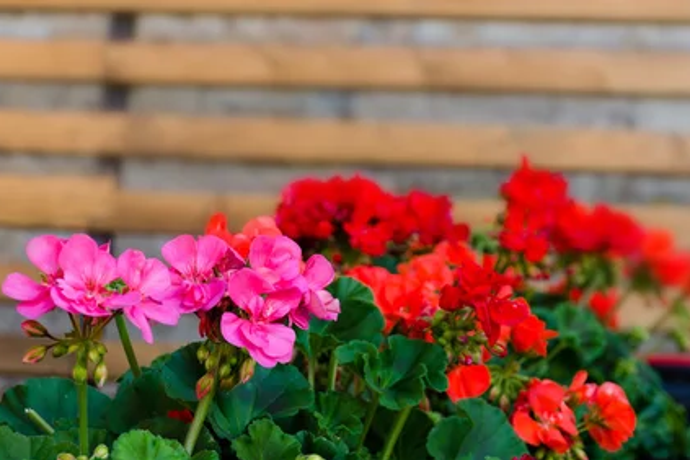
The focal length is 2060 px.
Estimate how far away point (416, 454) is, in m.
1.304
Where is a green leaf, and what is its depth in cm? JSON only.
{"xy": [46, 405], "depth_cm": 122.6}
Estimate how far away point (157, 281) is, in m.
1.054
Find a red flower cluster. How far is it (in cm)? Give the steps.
Position in the image: (457, 312)
Edge pixels: (358, 266), (544, 354)
Apparent span = √((544 - 358)² + (354 - 266)²) = 206 px
Physical span ≈ 12.5 cm
Distance from the camera = focal length × physical span / apparent span = 2060 × 12.5 / 206 = 125.0 cm
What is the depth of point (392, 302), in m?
1.313
